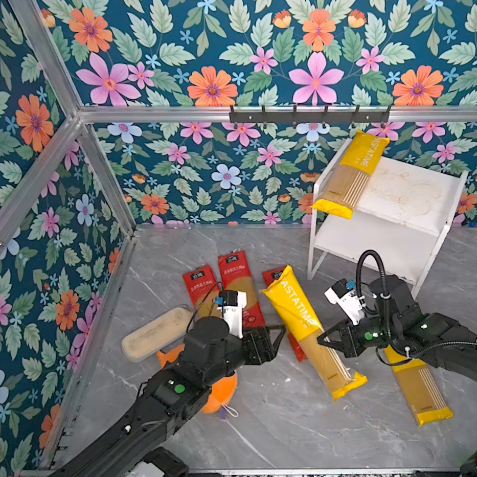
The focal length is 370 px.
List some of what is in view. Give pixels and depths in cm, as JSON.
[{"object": "black hook rail", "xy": [263, 117], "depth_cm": 94.1}]
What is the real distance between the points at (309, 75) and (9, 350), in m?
0.888
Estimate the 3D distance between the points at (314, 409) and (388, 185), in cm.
54.3
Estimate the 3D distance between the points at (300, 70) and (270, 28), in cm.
11.3
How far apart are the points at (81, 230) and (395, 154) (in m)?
0.903
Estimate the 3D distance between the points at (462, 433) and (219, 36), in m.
1.031
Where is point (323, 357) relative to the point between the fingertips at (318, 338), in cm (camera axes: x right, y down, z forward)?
1.1, 3.8, -0.7
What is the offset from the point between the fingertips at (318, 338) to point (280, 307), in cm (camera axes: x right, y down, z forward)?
-8.2, -6.3, 3.1
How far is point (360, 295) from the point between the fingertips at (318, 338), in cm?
14.0
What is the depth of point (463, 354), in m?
0.558
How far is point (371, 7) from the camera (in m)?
0.774
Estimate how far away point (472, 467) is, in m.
0.656
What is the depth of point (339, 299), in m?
0.748
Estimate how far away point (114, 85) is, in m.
0.910
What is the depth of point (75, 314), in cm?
99.7
